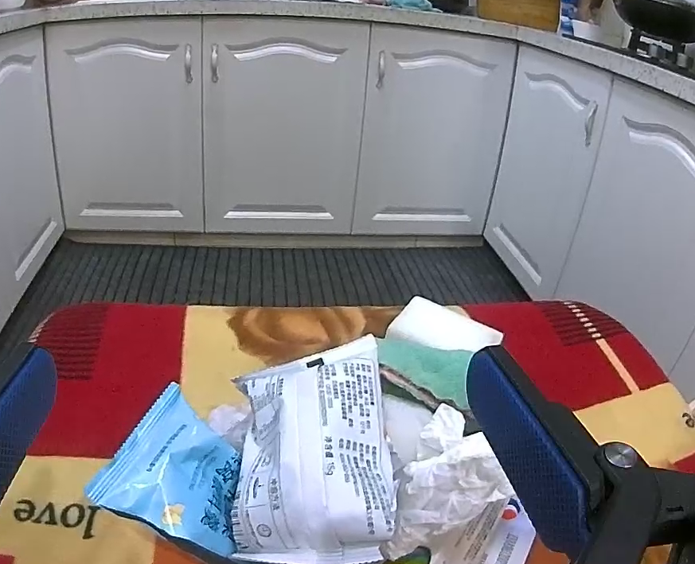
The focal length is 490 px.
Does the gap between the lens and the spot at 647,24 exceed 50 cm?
Yes
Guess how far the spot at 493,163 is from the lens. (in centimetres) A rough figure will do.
About 152 cm
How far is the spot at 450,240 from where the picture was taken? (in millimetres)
About 1672 mm
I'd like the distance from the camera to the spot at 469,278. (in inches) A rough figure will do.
About 60 in
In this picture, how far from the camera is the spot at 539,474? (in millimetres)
About 85 mm
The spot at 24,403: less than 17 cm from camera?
Yes
